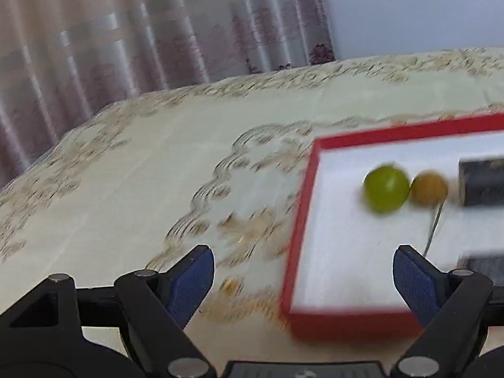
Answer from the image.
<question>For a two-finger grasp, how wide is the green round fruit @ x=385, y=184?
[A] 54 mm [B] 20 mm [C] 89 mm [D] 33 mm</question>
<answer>[D]</answer>
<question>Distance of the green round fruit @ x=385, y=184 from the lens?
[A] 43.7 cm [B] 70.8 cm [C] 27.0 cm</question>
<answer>[C]</answer>
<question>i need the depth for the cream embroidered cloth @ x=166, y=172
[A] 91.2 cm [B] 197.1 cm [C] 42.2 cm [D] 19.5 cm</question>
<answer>[C]</answer>
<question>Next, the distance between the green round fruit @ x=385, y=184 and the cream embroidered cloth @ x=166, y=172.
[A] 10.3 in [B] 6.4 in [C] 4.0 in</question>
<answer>[A]</answer>
